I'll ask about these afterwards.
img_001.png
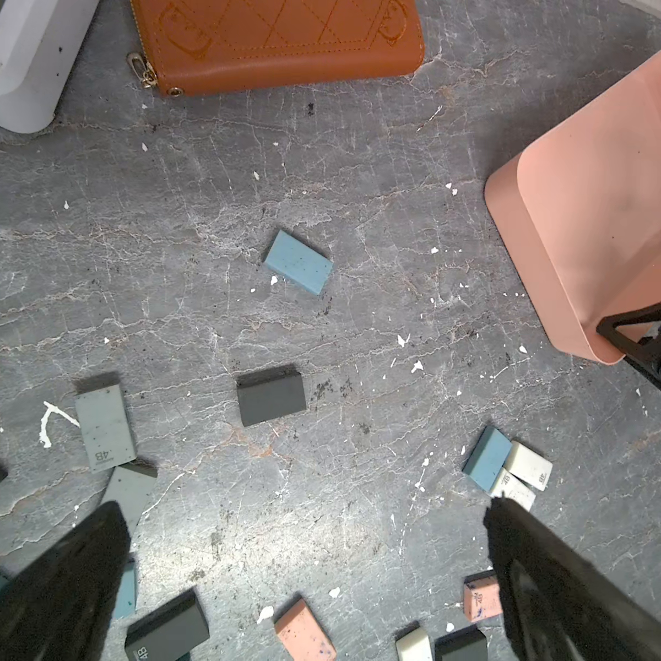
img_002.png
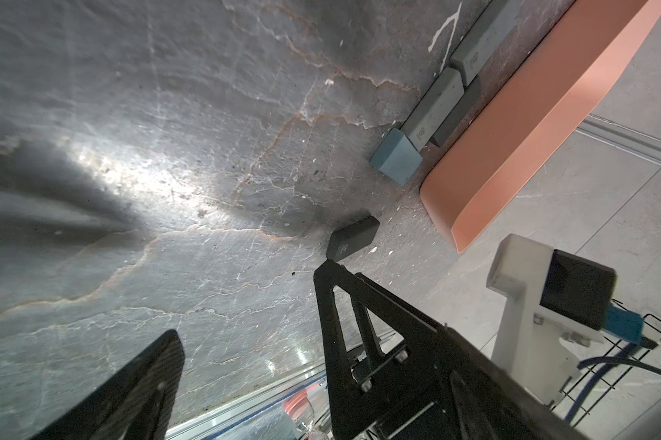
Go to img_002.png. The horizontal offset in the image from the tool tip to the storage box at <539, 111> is 0.18 metres to the right.
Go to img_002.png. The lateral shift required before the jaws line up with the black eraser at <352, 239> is 0.03 metres to the right.
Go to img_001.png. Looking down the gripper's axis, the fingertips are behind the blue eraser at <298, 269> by 0.18 metres.
